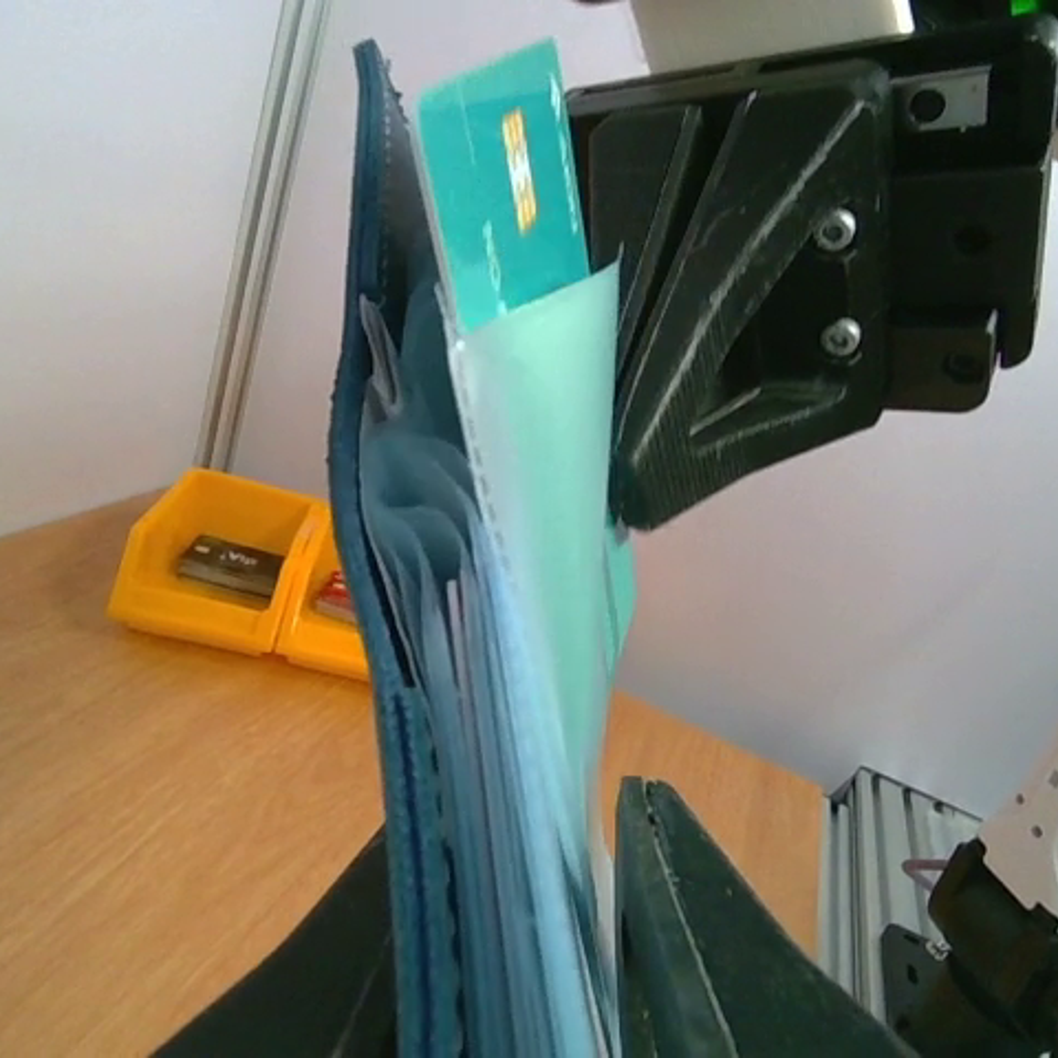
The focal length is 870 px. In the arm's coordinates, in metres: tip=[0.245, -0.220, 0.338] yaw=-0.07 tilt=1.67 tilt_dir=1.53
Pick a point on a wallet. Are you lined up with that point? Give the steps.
Wallet: at (384, 662)
Where the gripper would land if lowered straight down: below the picture
Gap right in the picture ≈ -0.021 m
Gap up in the picture ≈ -0.018 m (as if seen from straight overhead; perspective puts the point's pixel above the landing spot)
Picture right, in the arm's axes = (cos(yaw), sin(yaw)) = (cos(-0.07), sin(-0.07)) = (0.998, -0.070)
Picture up, in the arm's axes = (-sin(yaw), cos(yaw)) = (0.070, 0.998)
Move = gap right * picture right + gap up * picture up = -0.021 * (0.998, -0.070) + (-0.018) * (0.070, 0.998) = (-0.022, -0.016) m
Goal = tip + move = (0.245, -0.220) + (-0.022, -0.016) = (0.223, -0.236) m
Distance to move = sqrt((-0.022)^2 + (-0.016)^2) = 0.027 m
Lined up (within 0.02 m)? 0.027 >= 0.02, so no
